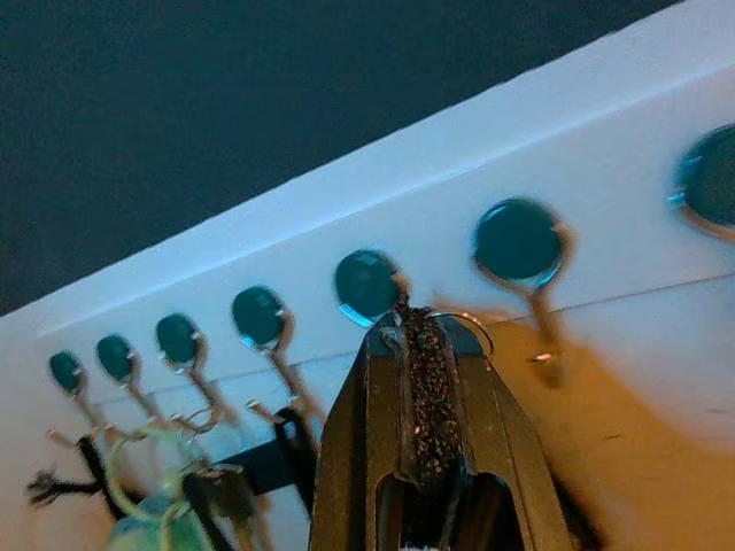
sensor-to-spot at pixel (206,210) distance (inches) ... 6.0
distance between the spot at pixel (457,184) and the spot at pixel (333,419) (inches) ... 2.5
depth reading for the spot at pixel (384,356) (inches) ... 3.5
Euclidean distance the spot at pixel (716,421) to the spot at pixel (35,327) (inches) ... 10.3
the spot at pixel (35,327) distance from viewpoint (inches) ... 8.5
